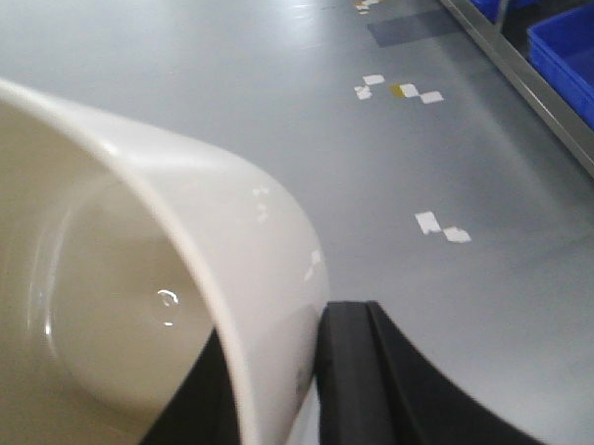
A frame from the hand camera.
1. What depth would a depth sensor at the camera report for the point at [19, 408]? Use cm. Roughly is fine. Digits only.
17
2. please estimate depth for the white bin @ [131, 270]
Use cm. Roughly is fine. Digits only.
19
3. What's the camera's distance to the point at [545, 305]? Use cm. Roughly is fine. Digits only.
110
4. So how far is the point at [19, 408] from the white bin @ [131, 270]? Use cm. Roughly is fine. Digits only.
6
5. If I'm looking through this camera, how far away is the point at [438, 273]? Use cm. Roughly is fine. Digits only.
118
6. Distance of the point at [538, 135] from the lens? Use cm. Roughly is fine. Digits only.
141
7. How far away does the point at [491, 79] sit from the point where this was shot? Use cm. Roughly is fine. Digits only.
158
